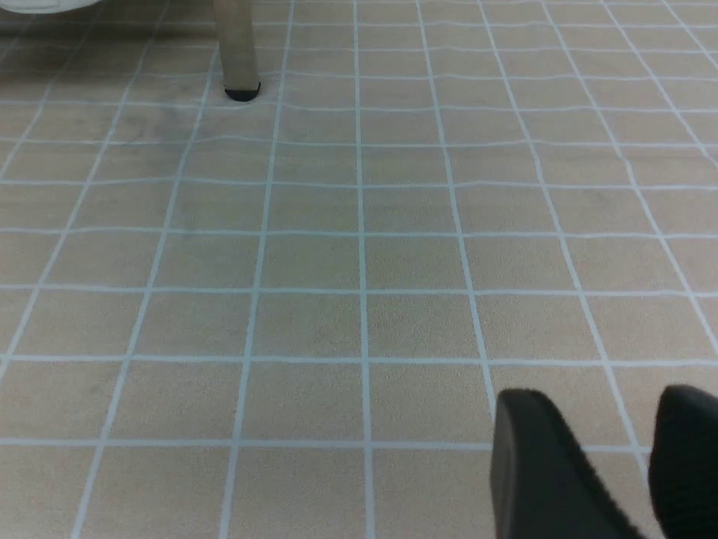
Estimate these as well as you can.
Give the depth of the shelf leg relative to the camera. Answer in meters. Digits only. 0.40
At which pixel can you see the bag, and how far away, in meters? Not in the image
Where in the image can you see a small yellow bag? No small yellow bag in view
